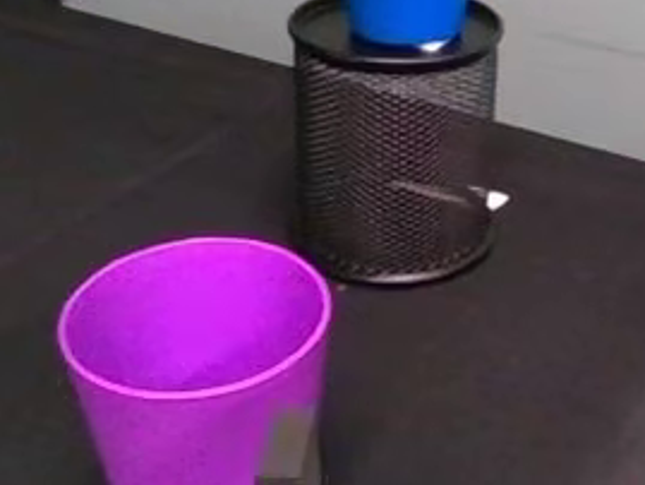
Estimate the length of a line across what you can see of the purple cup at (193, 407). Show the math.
Real size ≈ 5.3 cm
Edges: (95, 442), (321, 362)
Apparent size = √((321 − 95)² + (442 − 362)²) = 240 px
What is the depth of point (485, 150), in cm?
38.1
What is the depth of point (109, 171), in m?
0.452
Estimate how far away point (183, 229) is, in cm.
40.7
